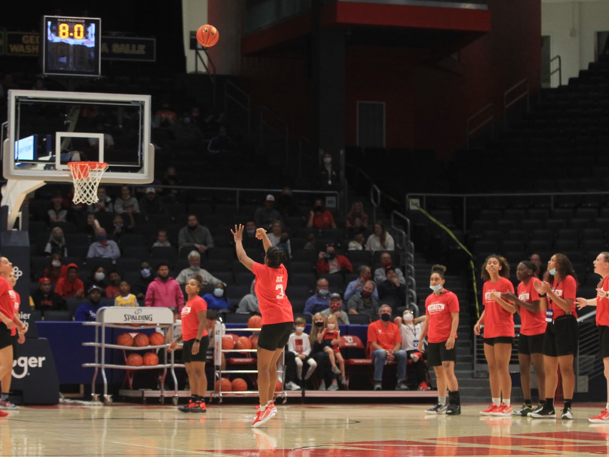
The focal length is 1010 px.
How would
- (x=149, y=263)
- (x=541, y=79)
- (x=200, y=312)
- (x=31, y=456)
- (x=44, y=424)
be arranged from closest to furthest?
(x=31, y=456), (x=44, y=424), (x=200, y=312), (x=149, y=263), (x=541, y=79)

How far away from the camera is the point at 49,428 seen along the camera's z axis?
9.59 meters

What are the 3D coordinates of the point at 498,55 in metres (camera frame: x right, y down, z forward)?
(5.37, -4.79, 28.13)

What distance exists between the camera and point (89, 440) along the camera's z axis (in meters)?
8.40

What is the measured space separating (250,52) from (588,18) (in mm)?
13477

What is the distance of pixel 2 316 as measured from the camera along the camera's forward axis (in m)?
11.1

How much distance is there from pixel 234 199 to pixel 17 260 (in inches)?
350

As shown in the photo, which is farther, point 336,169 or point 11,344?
point 336,169

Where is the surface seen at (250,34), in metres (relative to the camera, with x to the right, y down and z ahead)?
(-1.38, -4.94, 25.82)

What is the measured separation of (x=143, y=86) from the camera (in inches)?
1023

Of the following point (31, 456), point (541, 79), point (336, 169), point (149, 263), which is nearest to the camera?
point (31, 456)

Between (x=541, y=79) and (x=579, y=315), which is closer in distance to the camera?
(x=579, y=315)

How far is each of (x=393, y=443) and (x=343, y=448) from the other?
0.63 meters

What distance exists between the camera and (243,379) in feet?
50.6

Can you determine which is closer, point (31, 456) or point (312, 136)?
point (31, 456)

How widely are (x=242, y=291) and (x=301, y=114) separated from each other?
31.6 ft

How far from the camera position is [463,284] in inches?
814

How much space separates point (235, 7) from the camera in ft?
88.8

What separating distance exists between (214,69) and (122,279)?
12063 millimetres

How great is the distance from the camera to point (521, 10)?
28577 millimetres

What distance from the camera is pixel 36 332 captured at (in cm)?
1383

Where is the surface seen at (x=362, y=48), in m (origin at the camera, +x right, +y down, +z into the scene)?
(1.48, -4.57, 25.78)

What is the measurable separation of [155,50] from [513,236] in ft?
41.5
